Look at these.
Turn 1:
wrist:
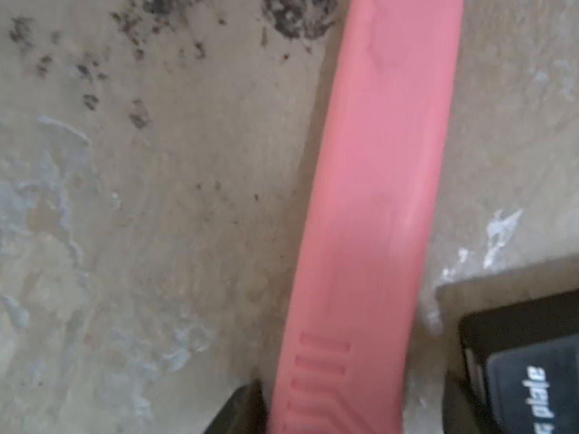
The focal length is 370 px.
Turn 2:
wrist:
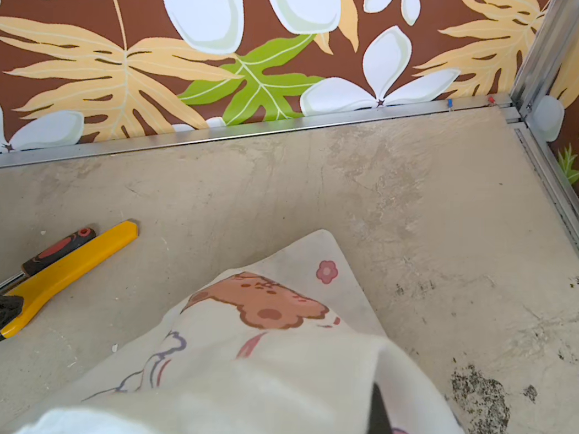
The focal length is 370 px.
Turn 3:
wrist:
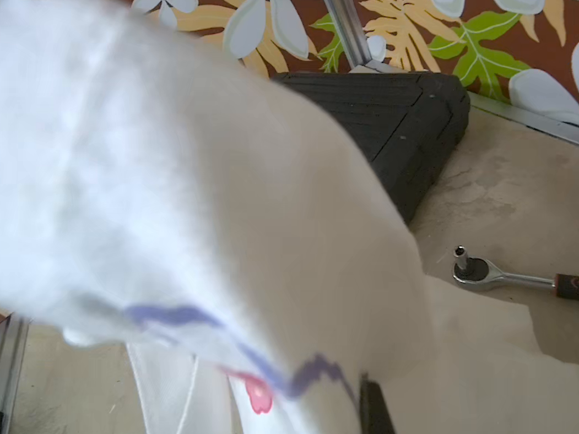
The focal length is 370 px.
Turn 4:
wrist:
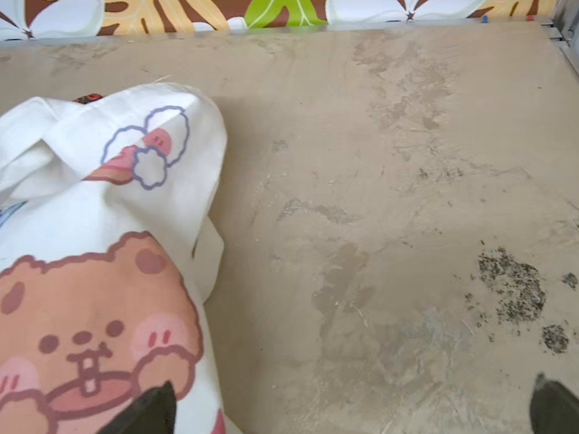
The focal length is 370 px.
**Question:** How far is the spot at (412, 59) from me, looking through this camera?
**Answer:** 41.5 cm.

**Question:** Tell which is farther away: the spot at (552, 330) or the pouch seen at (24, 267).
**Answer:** The spot at (552, 330).

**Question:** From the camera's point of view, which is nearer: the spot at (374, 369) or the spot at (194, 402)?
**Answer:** The spot at (194, 402).

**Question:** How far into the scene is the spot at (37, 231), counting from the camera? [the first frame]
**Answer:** 10.3 cm.

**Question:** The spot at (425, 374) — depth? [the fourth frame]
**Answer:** 24.7 cm.

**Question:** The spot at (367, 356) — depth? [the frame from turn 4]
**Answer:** 25.9 cm.

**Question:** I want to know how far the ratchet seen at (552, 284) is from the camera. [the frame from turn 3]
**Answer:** 27.6 cm.

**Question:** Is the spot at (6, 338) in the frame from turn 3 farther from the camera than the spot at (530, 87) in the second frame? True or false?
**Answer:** True.

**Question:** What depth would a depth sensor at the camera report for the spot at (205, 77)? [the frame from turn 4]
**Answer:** 43.4 cm.

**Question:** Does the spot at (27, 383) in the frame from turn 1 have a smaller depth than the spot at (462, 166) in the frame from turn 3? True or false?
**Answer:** True.

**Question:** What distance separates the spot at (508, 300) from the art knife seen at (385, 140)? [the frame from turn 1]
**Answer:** 5.3 cm.

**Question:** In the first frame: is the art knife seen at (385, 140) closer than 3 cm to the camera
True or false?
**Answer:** False.

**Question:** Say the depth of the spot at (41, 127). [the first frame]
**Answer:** 9.8 cm.

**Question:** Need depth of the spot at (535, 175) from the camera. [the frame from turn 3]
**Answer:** 35.3 cm.

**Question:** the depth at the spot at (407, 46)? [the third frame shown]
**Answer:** 59.6 cm.

